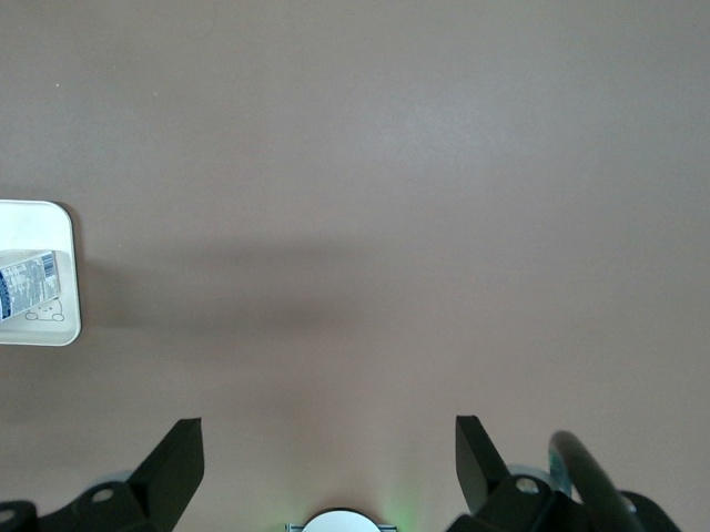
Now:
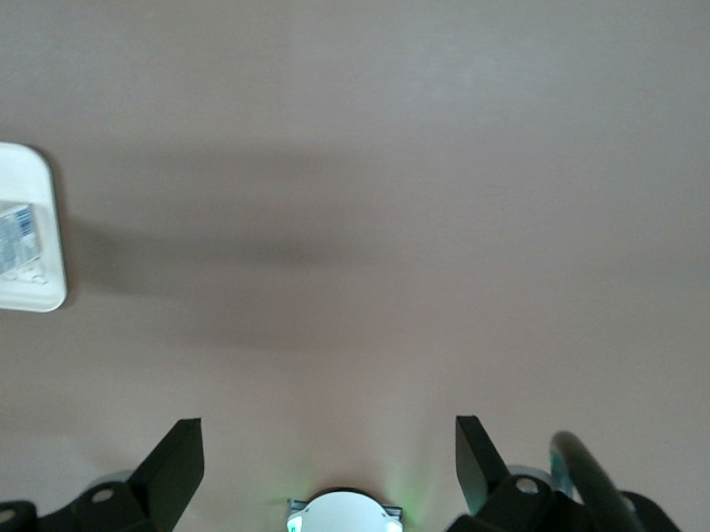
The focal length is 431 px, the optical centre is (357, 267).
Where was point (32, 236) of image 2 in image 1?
[54, 278]
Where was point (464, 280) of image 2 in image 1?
[429, 294]
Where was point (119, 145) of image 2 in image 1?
[129, 196]
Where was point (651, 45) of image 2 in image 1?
[556, 88]
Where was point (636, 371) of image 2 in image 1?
[598, 370]
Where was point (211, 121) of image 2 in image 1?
[204, 171]
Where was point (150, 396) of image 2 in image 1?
[153, 423]
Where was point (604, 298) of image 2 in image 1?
[556, 302]
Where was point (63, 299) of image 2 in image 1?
[77, 334]
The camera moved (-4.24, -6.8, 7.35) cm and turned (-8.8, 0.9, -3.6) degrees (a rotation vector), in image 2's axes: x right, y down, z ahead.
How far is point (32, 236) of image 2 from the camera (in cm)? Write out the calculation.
In image 1: (54, 278)
Lens distortion: small
With the camera's turn undone = (54, 278) rotated by (8.8, -0.9, 3.6) degrees = (42, 191)
Shift in y = 191 - 236 = -45 px
Pixels from centre = 191 - 267 = -76 px
Depth = (focal length × move down - pixels from centre × move ahead) / shift = (431 × (-6.8) - (-76) × 7.35) / (-45) = (-2930.8 - (-558.6)) / (-45) = -2372.2 / (-45) = 52.7 cm
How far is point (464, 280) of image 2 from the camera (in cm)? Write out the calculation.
In image 1: (429, 294)
Lens distortion: small
With the camera's turn undone = (429, 294) rotated by (8.8, -0.9, 3.6) degrees = (422, 232)
Shift in y = 232 - 280 = -48 px
Pixels from centre = 232 - 267 = -35 px
Depth = (focal length × move down - pixels from centre × move ahead) / shift = (431 × (-6.8) - (-35) × 7.35) / (-48) = (-2930.8 - (-257.25)) / (-48) = -2673.55 / (-48) = 55.7 cm
